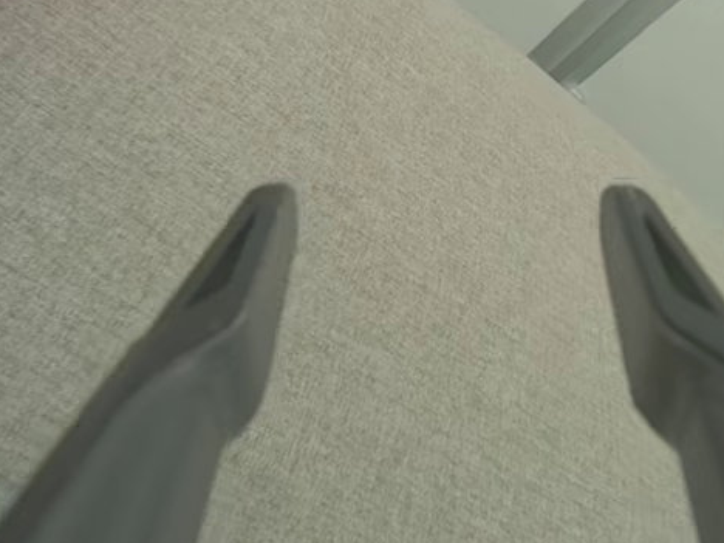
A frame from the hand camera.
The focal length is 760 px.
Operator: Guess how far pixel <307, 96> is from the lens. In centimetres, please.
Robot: 25.2 centimetres
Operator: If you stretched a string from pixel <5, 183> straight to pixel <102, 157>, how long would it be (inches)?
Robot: 1.0 inches
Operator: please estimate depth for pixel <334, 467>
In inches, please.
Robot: 7.7 inches
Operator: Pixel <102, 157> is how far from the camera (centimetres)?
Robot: 19.5 centimetres
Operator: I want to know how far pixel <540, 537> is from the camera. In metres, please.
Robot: 0.222 metres
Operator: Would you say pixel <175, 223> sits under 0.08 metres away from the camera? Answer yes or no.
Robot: no
